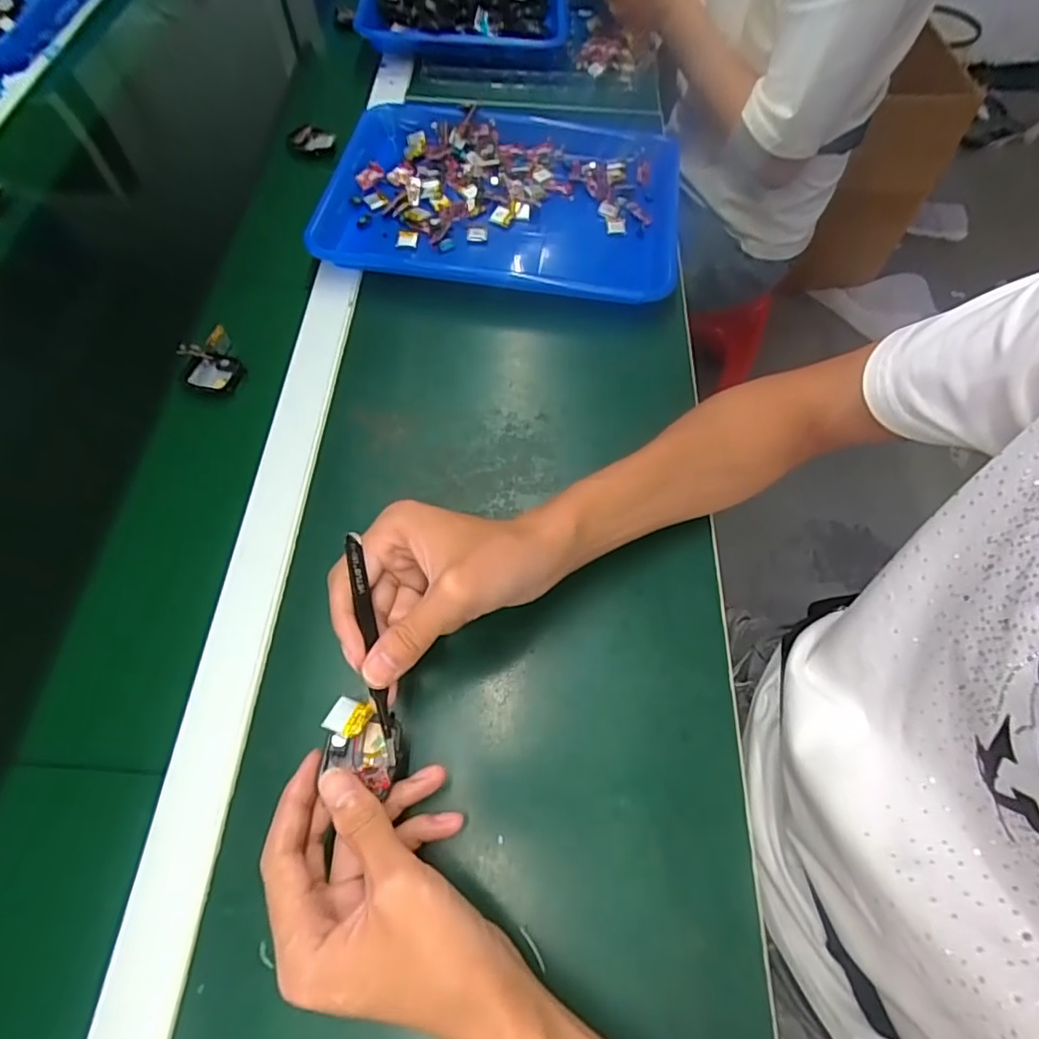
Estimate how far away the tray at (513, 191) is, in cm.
58.8
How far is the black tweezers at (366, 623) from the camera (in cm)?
30.2
